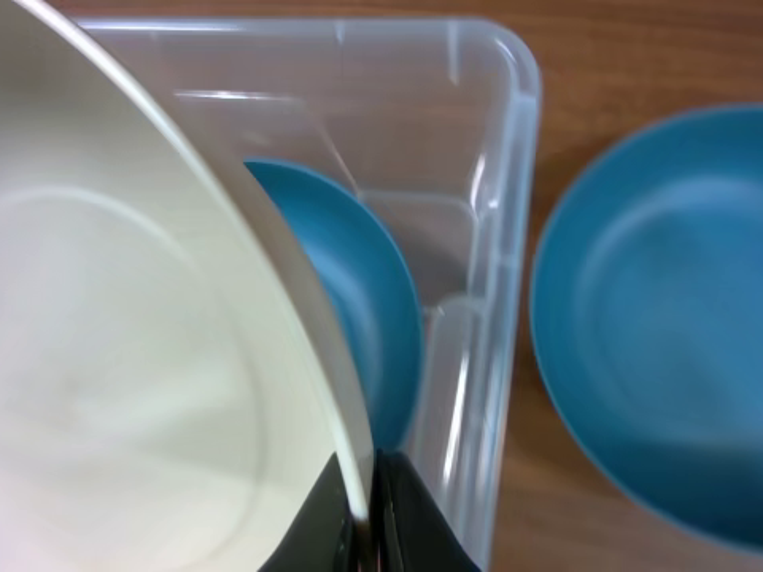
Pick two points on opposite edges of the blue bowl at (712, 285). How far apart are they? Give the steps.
Physical size ≈ 21.1 cm
Edges: (711, 110), (711, 536)
Size in pixels = 536 - 110 = 426 px
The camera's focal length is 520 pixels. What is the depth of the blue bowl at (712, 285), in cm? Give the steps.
Depth = focal length × physical size / size in pixels = 520 × 21.1 / 426 = 25.8 cm
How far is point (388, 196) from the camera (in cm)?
32.2
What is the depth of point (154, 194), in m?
0.120
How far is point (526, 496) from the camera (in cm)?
27.3
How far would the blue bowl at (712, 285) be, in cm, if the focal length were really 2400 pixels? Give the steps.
Depth = focal length × physical size / size in pixels = 2400 × 21.1 / 426 = 118.9 cm
